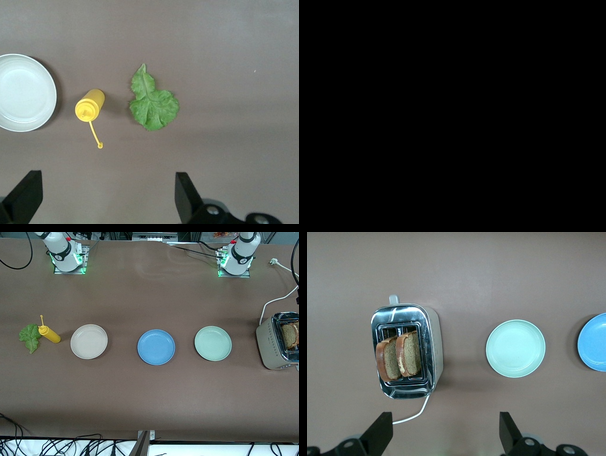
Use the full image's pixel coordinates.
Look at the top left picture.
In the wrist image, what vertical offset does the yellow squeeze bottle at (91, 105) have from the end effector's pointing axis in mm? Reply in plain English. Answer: In end-effector coordinates, the vertical delta from the gripper's pointing axis to the yellow squeeze bottle at (91, 105) is 8 millimetres up.
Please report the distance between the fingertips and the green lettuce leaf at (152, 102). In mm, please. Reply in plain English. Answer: Right now, the green lettuce leaf at (152, 102) is 417 millimetres from the gripper tips.
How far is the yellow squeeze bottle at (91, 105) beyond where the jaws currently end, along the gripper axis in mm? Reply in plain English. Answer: The forward distance from the fingertips along the tool axis to the yellow squeeze bottle at (91, 105) is 277 millimetres.
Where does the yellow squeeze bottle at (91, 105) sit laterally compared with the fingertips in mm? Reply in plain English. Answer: Laterally, the yellow squeeze bottle at (91, 105) lies away from the gripper tips by 53 millimetres to the left.
